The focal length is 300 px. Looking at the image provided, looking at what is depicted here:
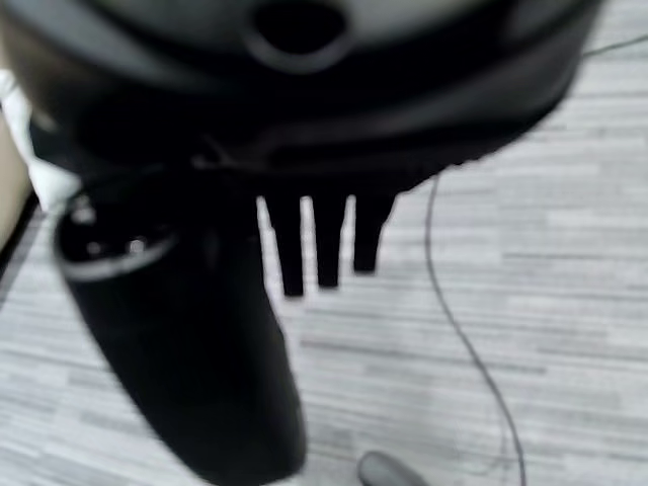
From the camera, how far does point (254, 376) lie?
8.2 cm

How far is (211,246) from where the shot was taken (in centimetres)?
6.5

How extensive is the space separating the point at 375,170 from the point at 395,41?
0.024 metres

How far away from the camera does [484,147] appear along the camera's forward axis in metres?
0.064

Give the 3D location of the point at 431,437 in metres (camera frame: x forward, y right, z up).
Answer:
(0.604, 0.215, -0.364)

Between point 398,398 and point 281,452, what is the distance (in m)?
0.616

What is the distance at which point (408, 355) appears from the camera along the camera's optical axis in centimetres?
66.8

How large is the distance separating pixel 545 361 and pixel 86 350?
3.705ft

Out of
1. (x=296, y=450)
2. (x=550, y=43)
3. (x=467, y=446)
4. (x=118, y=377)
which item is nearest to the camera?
(x=550, y=43)

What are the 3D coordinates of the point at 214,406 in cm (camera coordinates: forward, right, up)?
(7.8, -2.8, -3.9)

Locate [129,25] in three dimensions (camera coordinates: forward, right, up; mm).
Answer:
(39, -25, 30)

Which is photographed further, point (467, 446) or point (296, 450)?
point (467, 446)

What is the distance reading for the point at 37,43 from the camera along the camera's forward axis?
0.134 ft

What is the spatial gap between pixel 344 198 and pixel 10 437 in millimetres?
1243

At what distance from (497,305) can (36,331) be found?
1292 millimetres

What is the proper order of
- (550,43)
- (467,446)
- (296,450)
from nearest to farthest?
(550,43) < (296,450) < (467,446)

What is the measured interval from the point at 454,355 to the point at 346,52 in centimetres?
71.1

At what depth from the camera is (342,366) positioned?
68.9 centimetres

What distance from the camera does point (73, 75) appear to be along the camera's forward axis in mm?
43

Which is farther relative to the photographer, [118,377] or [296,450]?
[296,450]

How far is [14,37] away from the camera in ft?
0.137

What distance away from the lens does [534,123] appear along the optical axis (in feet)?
0.251

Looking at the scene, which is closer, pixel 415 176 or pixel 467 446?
pixel 415 176
